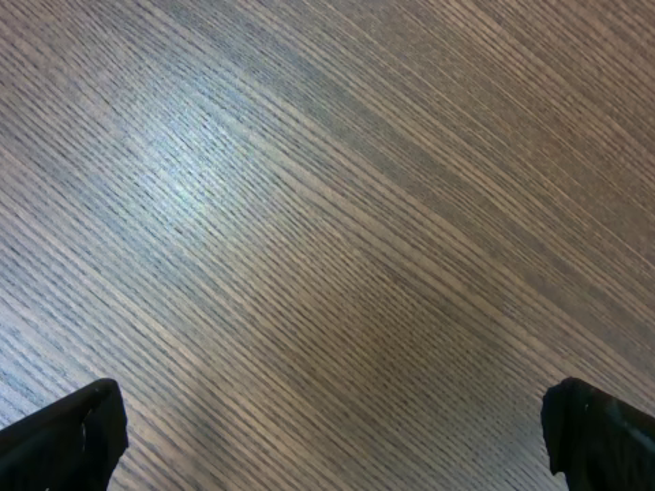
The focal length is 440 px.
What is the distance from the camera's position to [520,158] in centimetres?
16.2

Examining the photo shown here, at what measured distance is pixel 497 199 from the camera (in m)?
0.16

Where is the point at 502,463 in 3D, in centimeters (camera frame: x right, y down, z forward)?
(6.2, 7.7, 15.3)

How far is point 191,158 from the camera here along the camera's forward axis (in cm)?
15.2

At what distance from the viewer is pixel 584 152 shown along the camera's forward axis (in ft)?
0.54

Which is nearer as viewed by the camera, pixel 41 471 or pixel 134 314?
pixel 41 471

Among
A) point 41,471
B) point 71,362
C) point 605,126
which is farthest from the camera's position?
point 605,126

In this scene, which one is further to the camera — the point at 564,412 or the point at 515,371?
the point at 515,371

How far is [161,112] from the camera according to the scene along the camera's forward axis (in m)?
0.15

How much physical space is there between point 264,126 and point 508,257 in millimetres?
99

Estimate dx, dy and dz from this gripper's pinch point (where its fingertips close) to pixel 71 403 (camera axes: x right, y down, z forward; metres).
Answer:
(-0.049, -0.005, -0.013)

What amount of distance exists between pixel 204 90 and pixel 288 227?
0.182 ft

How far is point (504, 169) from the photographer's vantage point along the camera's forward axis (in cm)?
16.1

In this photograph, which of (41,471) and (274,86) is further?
(274,86)

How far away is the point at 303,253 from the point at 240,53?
73mm

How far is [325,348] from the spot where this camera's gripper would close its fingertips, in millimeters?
56

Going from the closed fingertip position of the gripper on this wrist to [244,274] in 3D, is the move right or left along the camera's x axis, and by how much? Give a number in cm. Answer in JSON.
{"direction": "left", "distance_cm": 3.0}

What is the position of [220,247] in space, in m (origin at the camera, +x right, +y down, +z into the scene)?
(-0.036, 0.001, 0.151)

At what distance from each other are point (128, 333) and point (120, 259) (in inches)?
0.96

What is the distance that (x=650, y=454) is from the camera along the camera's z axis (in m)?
0.07

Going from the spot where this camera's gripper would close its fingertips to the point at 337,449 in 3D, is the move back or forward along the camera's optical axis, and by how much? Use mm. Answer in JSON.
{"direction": "forward", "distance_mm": 54}

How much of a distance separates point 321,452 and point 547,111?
148 mm

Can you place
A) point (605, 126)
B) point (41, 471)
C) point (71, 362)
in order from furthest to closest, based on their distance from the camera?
point (605, 126), point (71, 362), point (41, 471)

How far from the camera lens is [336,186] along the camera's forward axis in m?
0.15

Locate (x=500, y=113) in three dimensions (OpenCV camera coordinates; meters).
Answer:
(0.064, -0.049, 0.162)

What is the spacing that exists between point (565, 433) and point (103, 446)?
9.6 cm

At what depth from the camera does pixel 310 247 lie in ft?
0.50
